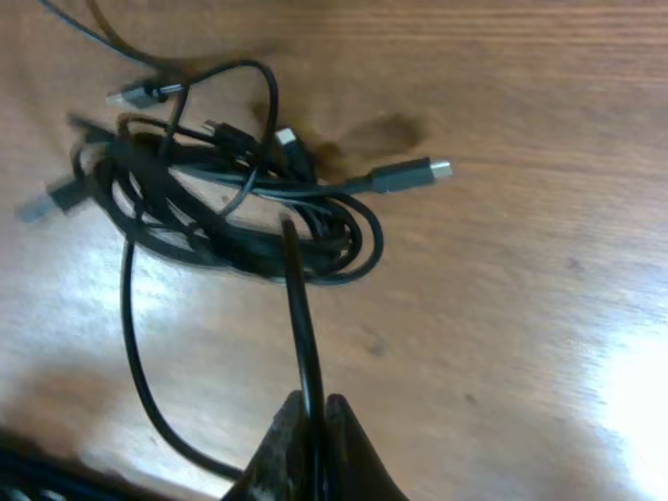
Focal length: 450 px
How far into the scene is point <14, 329>, counting from the camera?
[a] 53.8 centimetres
[b] 92.9 centimetres
[c] 18.1 centimetres
[d] 31.2 centimetres
d

Distance of point <260, 132> from the lens?
[a] 21.2 centimetres
[b] 37.0 centimetres
a

Determine whether point <341, 260> is positioned farther from the camera than point <102, 301>.
[a] No
[b] Yes
a

